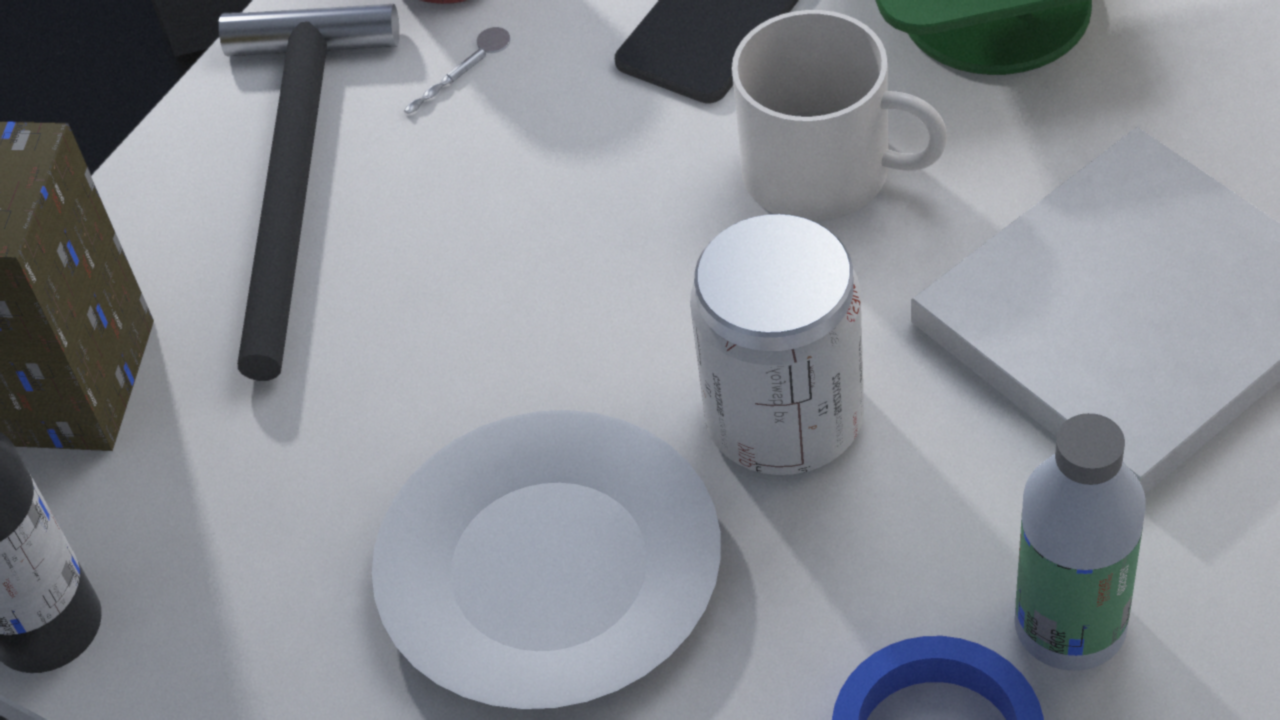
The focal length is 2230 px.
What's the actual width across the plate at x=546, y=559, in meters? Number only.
0.180
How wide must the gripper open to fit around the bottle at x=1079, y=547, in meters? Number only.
0.054
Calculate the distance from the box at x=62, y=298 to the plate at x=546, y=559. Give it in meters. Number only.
0.287
